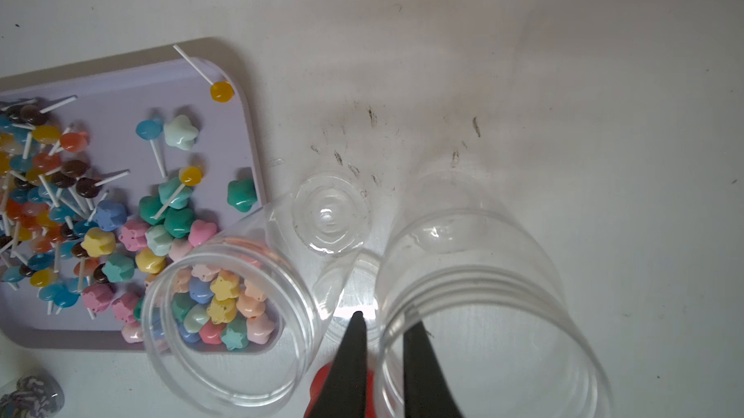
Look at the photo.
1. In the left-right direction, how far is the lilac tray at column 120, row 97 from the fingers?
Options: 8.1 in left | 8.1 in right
8.1 in left
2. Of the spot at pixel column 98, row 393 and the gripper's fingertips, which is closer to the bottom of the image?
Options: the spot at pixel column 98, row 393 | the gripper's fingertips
the spot at pixel column 98, row 393
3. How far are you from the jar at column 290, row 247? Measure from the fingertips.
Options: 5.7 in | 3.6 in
5.7 in
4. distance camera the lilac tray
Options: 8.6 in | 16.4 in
8.6 in
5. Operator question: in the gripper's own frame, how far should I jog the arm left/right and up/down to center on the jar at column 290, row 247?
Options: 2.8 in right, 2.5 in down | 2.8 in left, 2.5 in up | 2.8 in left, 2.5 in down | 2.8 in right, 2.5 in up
2.8 in left, 2.5 in down
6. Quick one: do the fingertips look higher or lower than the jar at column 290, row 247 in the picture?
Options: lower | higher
lower
